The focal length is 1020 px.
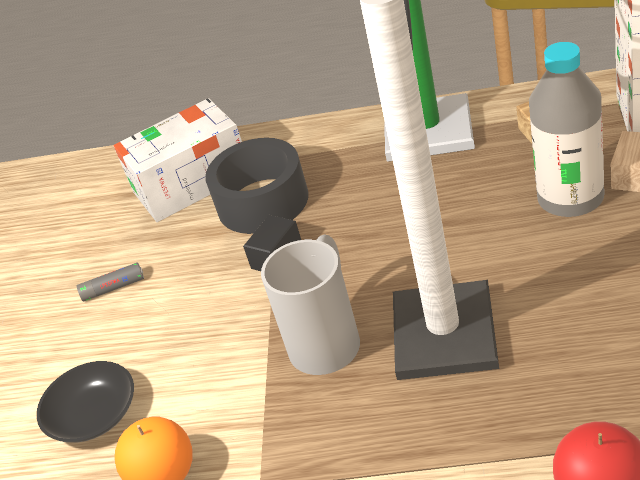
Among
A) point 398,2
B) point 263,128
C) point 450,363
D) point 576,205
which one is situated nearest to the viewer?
point 398,2

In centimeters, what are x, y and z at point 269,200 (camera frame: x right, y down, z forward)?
(-5.1, -4.0, 102.0)

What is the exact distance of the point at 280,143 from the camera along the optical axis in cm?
107.0

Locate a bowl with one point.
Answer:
(85, 402)

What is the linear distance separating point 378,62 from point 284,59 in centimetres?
211.5

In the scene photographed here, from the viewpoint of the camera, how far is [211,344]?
3.095 ft

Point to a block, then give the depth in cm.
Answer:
[270, 239], 98.2 cm

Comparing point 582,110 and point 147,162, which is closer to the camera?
point 582,110

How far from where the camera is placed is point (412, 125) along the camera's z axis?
28.58 inches

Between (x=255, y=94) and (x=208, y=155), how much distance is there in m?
1.614

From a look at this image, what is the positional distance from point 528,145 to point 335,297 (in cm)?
33.3

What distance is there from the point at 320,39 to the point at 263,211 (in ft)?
6.103

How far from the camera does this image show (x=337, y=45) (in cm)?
276.8

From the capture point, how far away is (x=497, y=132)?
1.086 m

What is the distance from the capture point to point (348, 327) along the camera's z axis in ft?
2.855

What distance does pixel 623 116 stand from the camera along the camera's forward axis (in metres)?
1.055

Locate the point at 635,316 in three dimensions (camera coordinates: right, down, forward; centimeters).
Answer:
(26.7, 6.5, 86.0)

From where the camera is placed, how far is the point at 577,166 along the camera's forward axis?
0.926 metres

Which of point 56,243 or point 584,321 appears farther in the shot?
point 56,243
